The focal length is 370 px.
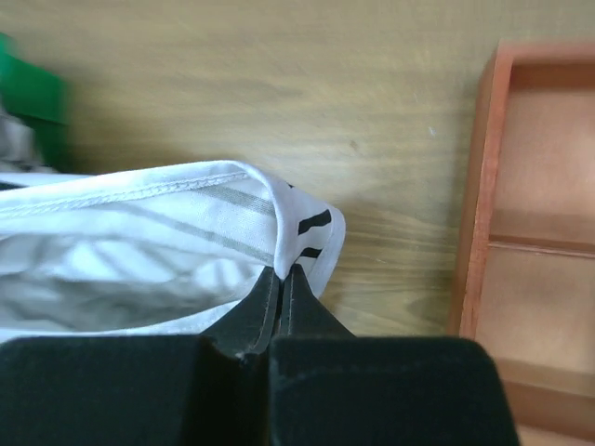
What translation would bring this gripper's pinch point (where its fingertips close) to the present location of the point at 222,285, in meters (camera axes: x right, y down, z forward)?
(-0.031, 0.009, 0.025)

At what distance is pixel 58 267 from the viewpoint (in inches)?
7.42

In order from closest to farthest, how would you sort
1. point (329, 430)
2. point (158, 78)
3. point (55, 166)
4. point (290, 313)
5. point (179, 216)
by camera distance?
point (329, 430), point (290, 313), point (179, 216), point (158, 78), point (55, 166)

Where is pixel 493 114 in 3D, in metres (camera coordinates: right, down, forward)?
(0.087, -0.050, 0.164)

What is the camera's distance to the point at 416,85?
216 millimetres

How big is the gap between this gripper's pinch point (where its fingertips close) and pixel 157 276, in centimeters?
7.6

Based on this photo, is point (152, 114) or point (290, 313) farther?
point (152, 114)

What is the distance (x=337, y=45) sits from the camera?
0.23 m

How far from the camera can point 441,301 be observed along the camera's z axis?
220mm

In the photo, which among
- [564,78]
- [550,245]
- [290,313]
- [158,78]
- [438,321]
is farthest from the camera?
[158,78]

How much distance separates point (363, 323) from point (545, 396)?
105 millimetres

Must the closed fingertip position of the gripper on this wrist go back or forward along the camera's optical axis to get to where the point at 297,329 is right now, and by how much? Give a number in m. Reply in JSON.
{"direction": "back", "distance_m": 0.067}

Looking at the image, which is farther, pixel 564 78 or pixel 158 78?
pixel 158 78

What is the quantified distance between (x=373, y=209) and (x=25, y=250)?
0.19 metres

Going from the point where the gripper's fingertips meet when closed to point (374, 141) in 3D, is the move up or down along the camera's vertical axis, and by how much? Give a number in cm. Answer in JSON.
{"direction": "up", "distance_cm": 7.1}

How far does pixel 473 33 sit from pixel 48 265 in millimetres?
265

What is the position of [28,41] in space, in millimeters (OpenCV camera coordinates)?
(-226, -153, 300)

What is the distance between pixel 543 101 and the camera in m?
0.20

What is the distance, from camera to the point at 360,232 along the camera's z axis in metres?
0.23

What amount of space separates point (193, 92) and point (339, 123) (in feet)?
0.36

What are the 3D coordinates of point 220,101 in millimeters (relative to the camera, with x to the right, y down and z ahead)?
(-55, -86, 253)

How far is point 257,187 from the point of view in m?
0.12

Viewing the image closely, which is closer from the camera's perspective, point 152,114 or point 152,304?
point 152,304

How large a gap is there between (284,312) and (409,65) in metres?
0.18

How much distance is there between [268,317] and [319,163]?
0.16m

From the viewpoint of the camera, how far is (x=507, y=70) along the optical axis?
0.16 meters

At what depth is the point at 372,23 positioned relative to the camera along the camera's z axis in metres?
0.22
